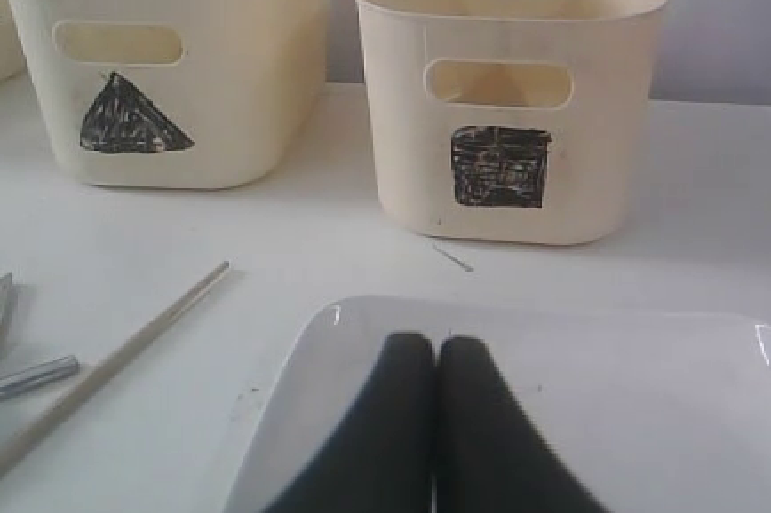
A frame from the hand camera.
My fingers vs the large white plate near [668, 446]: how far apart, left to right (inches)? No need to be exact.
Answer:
right: 4 inches
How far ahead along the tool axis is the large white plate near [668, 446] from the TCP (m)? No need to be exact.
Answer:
about 0.21 metres
